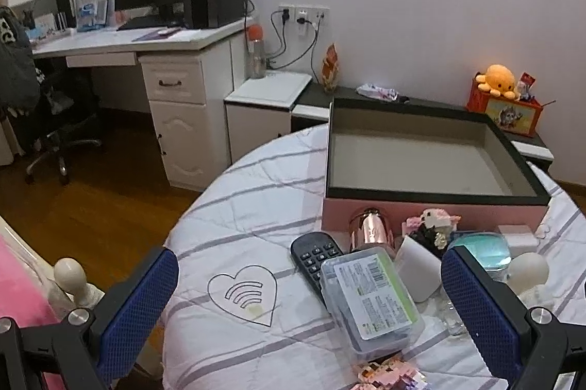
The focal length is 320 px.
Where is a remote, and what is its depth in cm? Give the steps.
Pixel: (310, 249)
Edge pixels: (303, 274), (340, 248)
Size in the image = sqrt((340 - 303)**2 + (274 - 248)**2) = 45 px
True size ~ 4.4 cm
Distance from the camera = focal length * true size / size in the image = 320 * 4.4 / 45 = 31.3 cm
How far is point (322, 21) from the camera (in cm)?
142.7
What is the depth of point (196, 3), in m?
1.17
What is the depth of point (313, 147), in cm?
48.9
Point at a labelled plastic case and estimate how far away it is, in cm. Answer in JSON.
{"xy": [367, 298], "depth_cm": 22.4}
